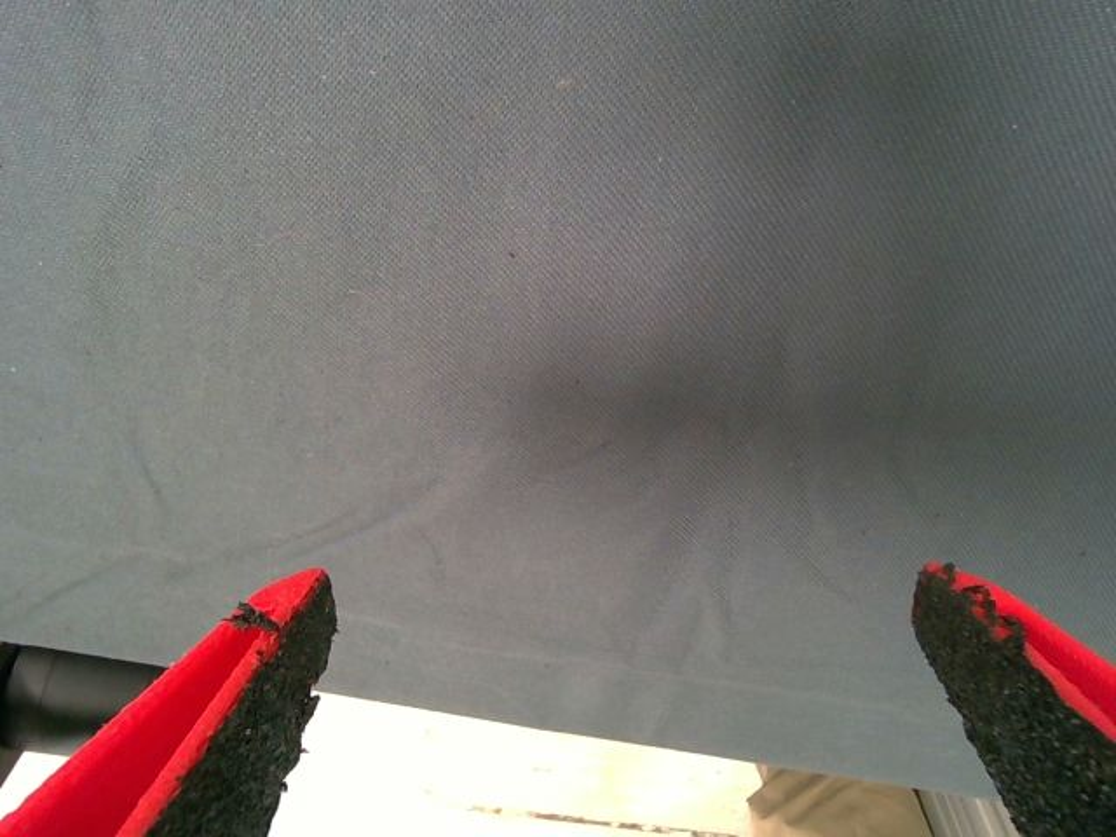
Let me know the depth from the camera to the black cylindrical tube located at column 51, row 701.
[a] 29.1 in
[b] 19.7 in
b
